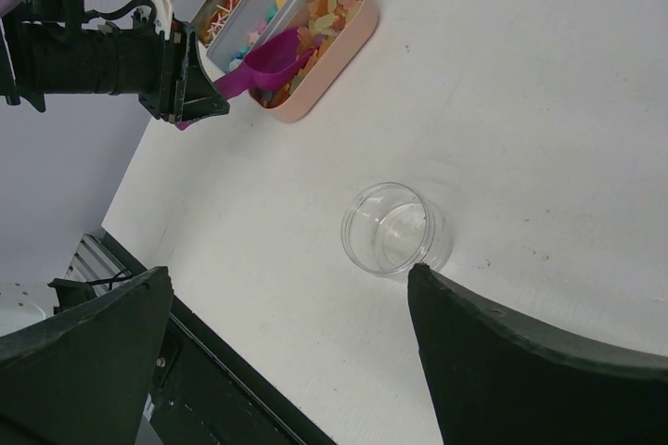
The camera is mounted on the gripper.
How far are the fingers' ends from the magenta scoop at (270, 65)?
0.426 metres
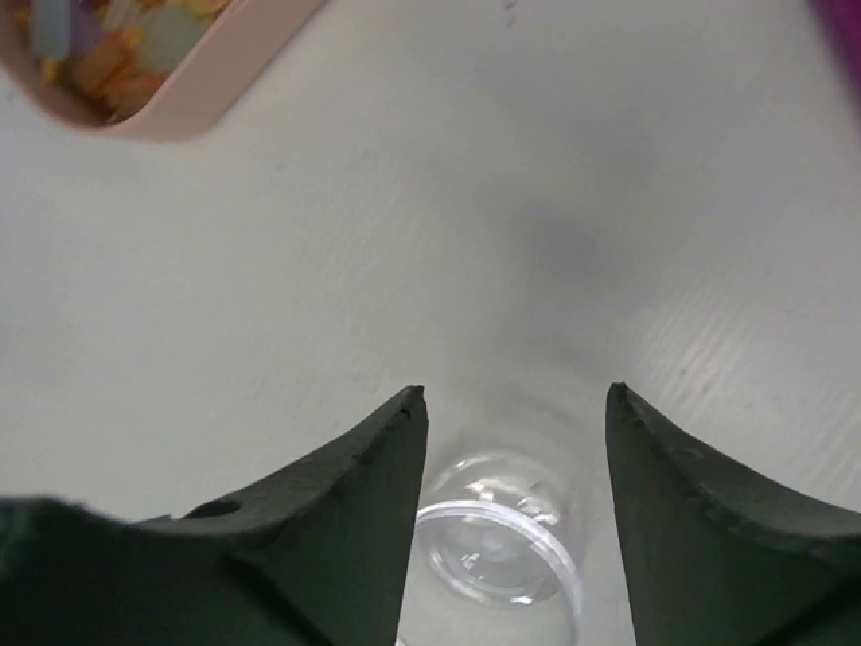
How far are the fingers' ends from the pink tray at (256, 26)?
0.185 metres
